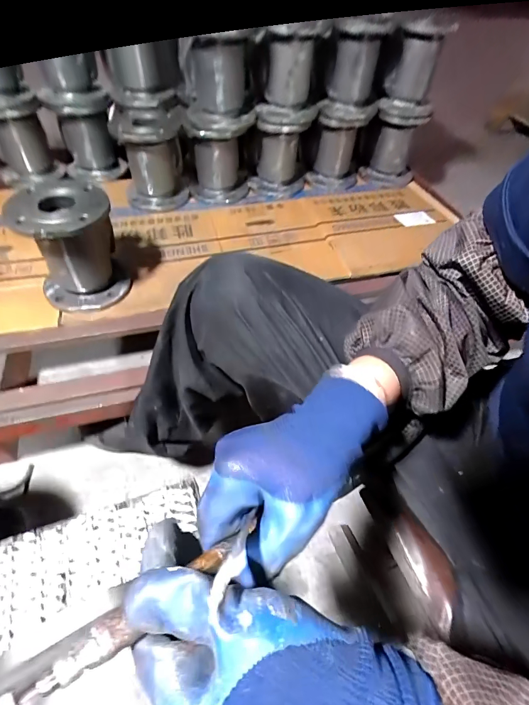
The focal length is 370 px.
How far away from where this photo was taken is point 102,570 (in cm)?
42.3

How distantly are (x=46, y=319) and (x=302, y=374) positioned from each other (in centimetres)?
62.2

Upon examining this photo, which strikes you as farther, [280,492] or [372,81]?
[372,81]

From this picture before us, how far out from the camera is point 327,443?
234mm

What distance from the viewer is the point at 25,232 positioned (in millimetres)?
635

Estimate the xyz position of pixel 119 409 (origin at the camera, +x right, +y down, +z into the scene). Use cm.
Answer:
(-25.2, 10.0, 63.6)

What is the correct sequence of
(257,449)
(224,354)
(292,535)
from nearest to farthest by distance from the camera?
(292,535)
(257,449)
(224,354)

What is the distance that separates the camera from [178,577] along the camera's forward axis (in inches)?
7.28

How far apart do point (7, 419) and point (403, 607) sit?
28.47 inches

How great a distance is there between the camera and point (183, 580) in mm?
183

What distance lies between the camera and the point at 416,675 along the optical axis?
0.175 meters

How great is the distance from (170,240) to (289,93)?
0.505 metres

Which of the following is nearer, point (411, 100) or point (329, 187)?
point (411, 100)

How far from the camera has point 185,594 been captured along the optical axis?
180 mm

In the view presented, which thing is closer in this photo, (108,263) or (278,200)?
(108,263)

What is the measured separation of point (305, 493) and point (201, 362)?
26.0 centimetres

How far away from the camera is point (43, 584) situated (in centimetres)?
41.2

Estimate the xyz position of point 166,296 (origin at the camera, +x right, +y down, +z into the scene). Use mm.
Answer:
(-220, -126, 821)

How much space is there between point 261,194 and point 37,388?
862 millimetres

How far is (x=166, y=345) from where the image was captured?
0.461m

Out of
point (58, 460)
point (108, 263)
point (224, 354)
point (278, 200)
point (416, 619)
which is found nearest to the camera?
point (224, 354)

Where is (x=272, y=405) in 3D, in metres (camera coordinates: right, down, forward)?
(0.010, 0.065, 0.448)

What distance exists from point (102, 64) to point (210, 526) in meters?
1.674
